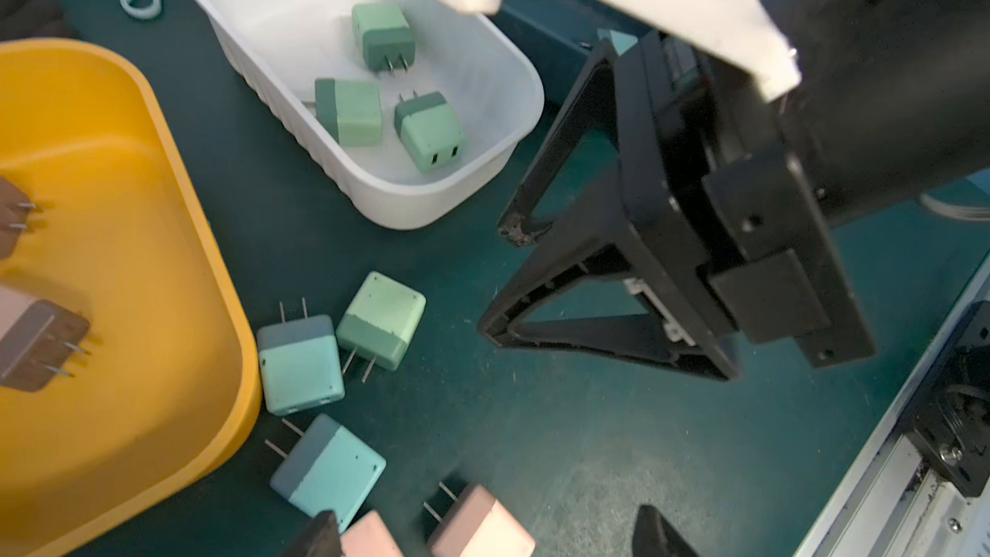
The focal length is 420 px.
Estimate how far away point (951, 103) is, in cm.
7.4
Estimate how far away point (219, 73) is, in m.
0.314
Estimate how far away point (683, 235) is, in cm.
8.4
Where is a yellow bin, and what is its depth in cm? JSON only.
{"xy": [22, 471], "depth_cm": 20.4}
